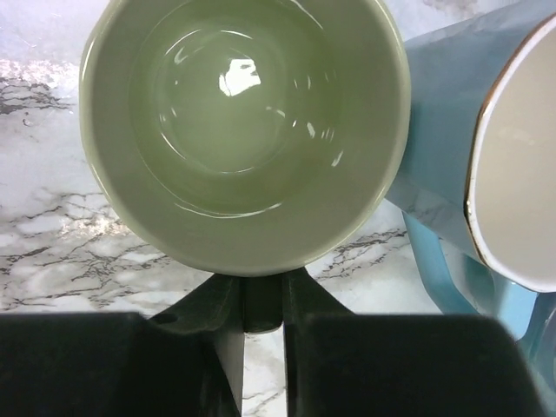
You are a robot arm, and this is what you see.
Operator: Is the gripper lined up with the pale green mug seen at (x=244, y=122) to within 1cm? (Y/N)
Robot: N
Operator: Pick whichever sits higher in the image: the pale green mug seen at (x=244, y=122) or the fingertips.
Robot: the pale green mug seen at (x=244, y=122)
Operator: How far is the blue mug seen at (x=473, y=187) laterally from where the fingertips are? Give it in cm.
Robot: right: 5.2
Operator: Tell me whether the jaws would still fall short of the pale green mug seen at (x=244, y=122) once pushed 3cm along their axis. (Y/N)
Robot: Y
